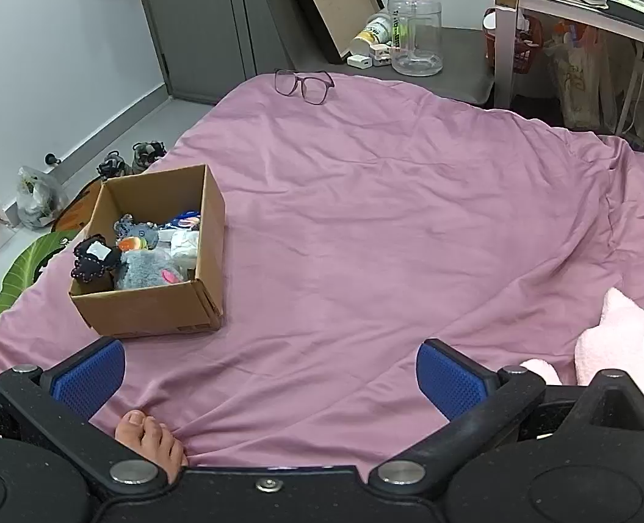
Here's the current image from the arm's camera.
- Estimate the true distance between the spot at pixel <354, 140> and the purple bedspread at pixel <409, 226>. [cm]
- 21.5 centimetres
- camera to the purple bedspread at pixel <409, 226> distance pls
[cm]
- 58.8 centimetres
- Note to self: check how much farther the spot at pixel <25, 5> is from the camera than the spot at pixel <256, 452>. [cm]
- 69.6 centimetres
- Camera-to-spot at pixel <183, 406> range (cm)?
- 46.5 centimetres
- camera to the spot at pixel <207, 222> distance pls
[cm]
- 52.4 centimetres
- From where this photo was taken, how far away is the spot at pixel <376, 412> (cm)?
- 41.8 centimetres
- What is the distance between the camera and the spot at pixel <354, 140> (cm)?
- 72.8 centimetres
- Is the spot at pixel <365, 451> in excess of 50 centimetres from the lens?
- No
